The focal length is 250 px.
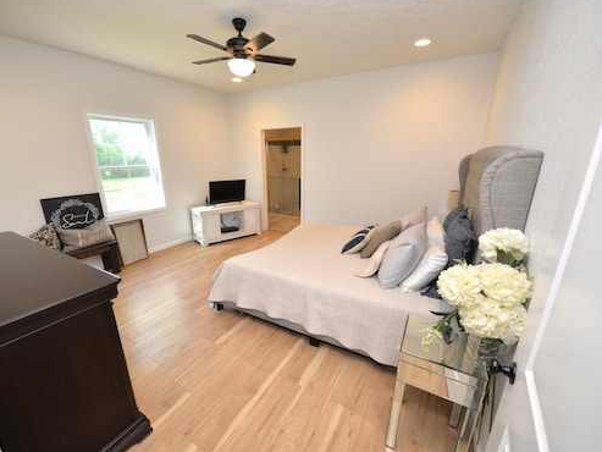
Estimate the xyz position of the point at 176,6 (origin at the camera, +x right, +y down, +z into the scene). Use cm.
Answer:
(-99, -174, 195)

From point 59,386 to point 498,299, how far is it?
1734 mm

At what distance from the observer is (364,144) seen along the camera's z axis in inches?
152

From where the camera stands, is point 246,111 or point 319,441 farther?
point 246,111

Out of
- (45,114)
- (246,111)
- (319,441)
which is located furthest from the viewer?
(246,111)

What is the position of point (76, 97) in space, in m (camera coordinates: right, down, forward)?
(-2.68, -1.53, 2.88)

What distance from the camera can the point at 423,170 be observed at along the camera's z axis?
141 inches

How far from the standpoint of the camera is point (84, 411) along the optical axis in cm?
110

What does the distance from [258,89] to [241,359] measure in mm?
4316

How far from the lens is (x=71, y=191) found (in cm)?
297

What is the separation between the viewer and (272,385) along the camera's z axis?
166 centimetres

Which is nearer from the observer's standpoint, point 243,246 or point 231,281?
point 231,281

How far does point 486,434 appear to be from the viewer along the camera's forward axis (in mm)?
1228

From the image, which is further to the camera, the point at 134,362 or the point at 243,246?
the point at 243,246

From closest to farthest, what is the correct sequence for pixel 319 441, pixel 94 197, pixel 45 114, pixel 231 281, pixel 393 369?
pixel 319 441, pixel 393 369, pixel 231 281, pixel 45 114, pixel 94 197

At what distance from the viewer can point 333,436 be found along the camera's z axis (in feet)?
4.52

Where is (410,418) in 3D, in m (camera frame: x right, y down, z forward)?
(0.63, 1.12, 1.49)

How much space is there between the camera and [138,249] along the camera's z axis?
11.8ft

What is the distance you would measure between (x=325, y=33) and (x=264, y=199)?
9.80 feet

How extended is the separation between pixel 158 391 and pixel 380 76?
13.9ft

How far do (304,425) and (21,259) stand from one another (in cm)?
184

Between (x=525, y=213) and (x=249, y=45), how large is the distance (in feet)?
7.62

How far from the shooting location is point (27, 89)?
254 cm
